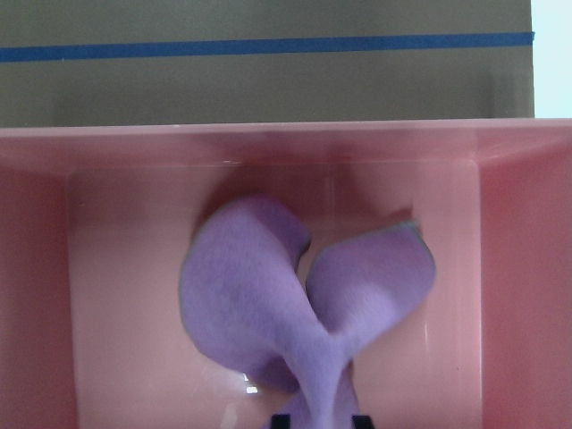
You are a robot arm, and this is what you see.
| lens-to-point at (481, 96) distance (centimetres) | 31.3 |
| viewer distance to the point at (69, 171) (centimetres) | 29.1 |
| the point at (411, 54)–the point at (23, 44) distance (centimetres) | 28.2 |
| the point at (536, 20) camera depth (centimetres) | 31.3 |
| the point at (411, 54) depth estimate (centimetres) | 30.9 |
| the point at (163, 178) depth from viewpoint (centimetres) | 30.0 |
